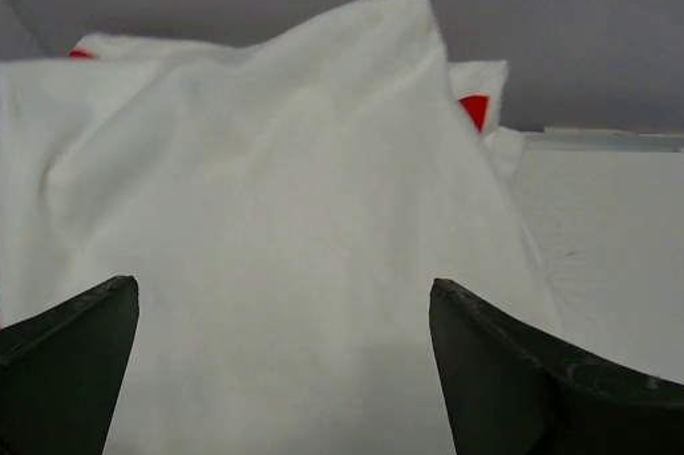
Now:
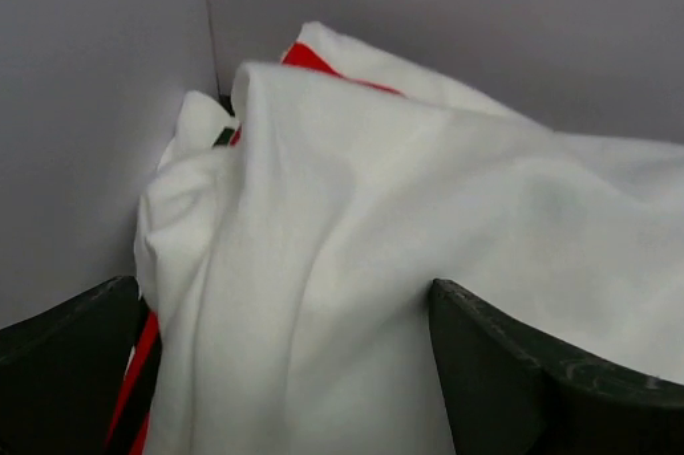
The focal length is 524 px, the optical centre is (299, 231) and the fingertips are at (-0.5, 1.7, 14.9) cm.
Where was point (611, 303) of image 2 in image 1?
[242, 134]
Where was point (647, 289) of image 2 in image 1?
[263, 120]
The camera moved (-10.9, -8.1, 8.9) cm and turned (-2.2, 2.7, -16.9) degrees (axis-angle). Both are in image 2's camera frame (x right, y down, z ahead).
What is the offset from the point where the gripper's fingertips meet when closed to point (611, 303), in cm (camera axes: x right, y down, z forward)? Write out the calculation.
Same point in image 1: (242, 134)
Lens distortion: small
With the camera's turn undone = (242, 134) rotated by (2.2, -2.7, 16.9) degrees = (251, 97)
Parallax in x = 251 - 611 = -360 px
Pixels from centre = 251 - 299 = -48 px
Depth = (focal length * move right - pixels from centre * move ahead) / parallax = (524 * (-10.9) - (-48) * 8.9) / (-360) = (-5711.6 - (-427.2)) / (-360) = -5284.4 / (-360) = 14.7 cm
Right of the camera = (x - centre x) * depth / focal length = (611 - 299) * 14.7 / 524 = 8.8 cm
Down from the camera = (y - centre y) * depth / focal length = (303 - 231) * 14.7 / 524 = 2.0 cm
From the fingertips = (right, down, depth) - fingertips = (8.8, 2.0, 14.7) - (-0.5, 1.7, 14.9) = (9.3, 0.3, -0.2) cm
Would closing now pinch that exact spot? no
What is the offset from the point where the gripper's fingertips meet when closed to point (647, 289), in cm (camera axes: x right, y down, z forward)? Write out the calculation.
Same point in image 1: (263, 120)
Lens distortion: small
With the camera's turn undone = (263, 120) rotated by (2.2, -2.7, 16.9) degrees = (275, 89)
Parallax in x = 275 - 647 = -372 px
Pixels from centre = 275 - 299 = -24 px
Depth = (focal length * move right - pixels from centre * move ahead) / parallax = (524 * (-10.9) - (-24) * 8.9) / (-372) = (-5711.6 - (-213.6)) / (-372) = -5498 / (-372) = 14.8 cm
Right of the camera ~ 10.0 cm
Down from the camera ~ 1.7 cm
From the fingertips = (right, down, depth) - fingertips = (10.0, 1.7, 14.8) - (-0.5, 1.7, 14.9) = (10.5, 0.0, -0.1) cm
Would closing now pinch that exact spot? no
